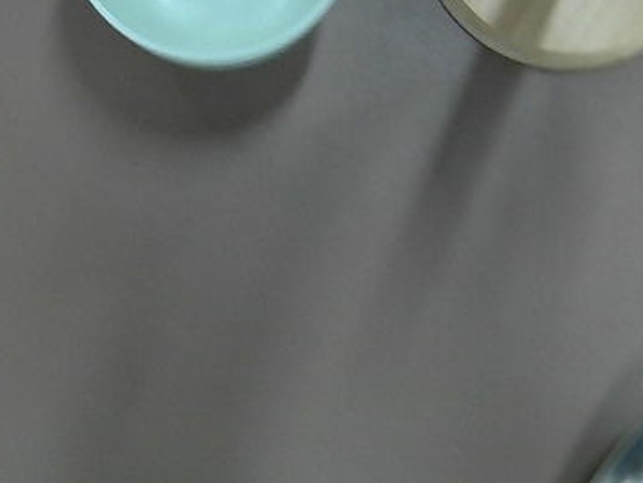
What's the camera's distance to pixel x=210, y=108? Approximately 17 inches.
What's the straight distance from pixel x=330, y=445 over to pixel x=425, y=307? Approximately 3 inches.
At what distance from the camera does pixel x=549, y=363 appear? Approximately 17 inches.
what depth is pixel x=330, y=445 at Approximately 16 inches.
